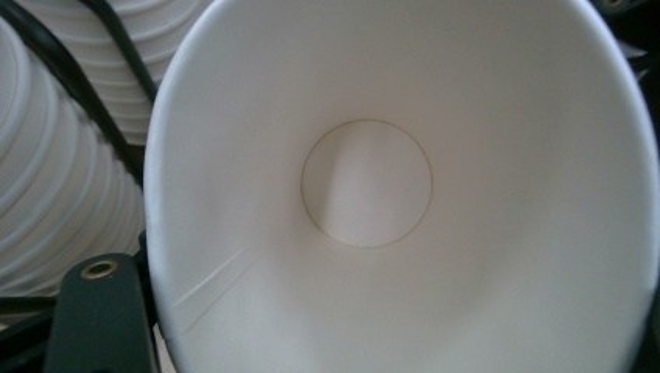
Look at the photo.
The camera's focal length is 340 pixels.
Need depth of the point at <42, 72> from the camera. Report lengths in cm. Approximately 10.9 centimetres.
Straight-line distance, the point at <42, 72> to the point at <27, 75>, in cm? Best guess: 1.2 centimetres.
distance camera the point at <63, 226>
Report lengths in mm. Roughly 120 millimetres.
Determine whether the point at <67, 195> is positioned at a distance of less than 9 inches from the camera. Yes.
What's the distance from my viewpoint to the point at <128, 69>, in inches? Approximately 6.1 inches.
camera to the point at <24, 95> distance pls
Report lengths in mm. It's 95 millimetres away.
